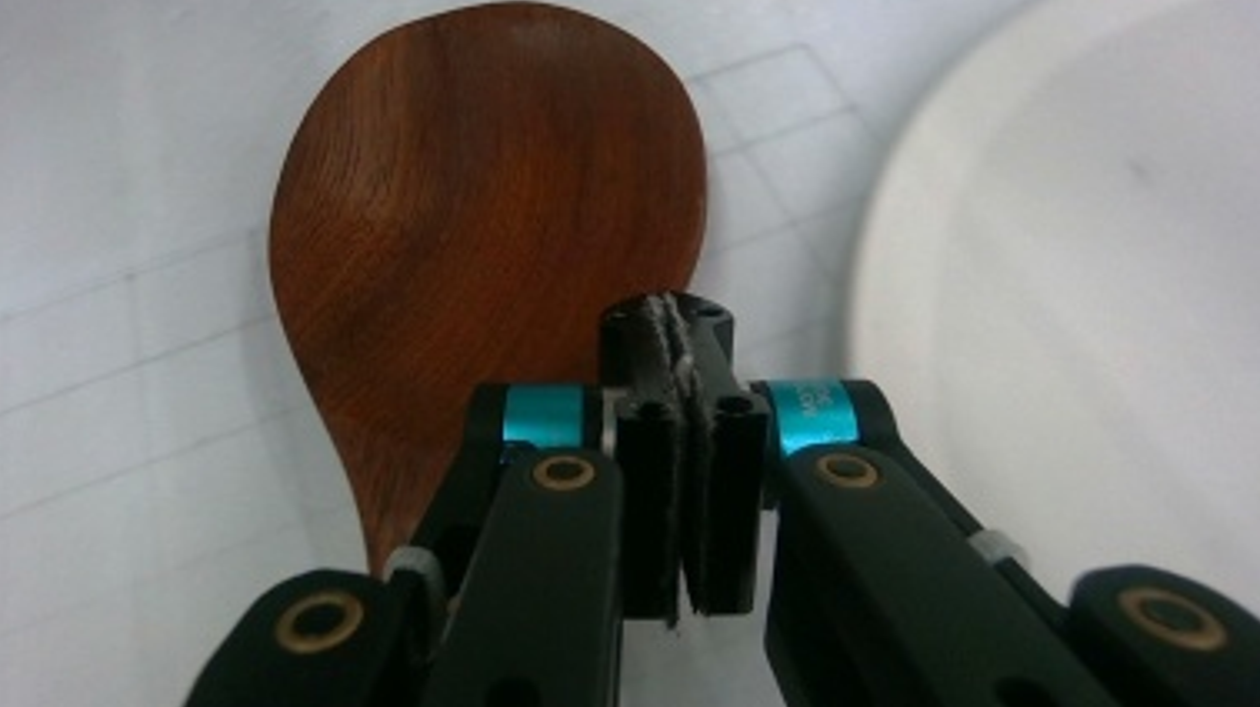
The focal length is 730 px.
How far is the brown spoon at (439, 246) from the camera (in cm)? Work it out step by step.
Actual span ≈ 8.0 cm
Edges: (301, 372), (652, 54)
Apparent span = √((652 − 301)² + (372 − 54)²) = 474 px
Depth = focal length × actual span ÷ apparent span = 730 × 8.0 ÷ 474 = 12.3 cm
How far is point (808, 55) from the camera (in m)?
0.151
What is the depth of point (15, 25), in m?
0.178
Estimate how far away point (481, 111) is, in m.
0.126
